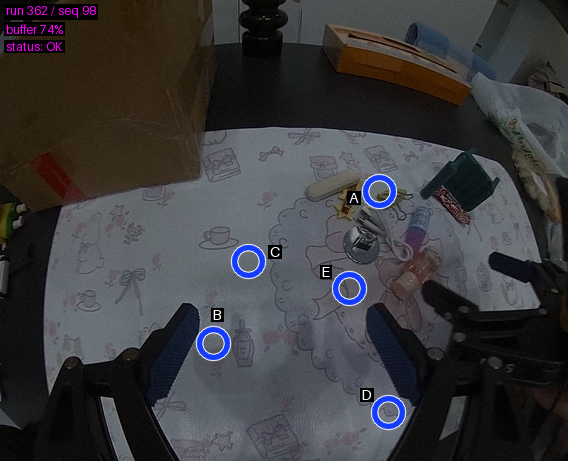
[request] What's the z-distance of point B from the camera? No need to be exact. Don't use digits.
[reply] seventeen centimetres
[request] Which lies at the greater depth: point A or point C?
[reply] point A
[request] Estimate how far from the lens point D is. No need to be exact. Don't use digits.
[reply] fifteen centimetres
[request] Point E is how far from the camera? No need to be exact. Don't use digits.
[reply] twenty centimetres
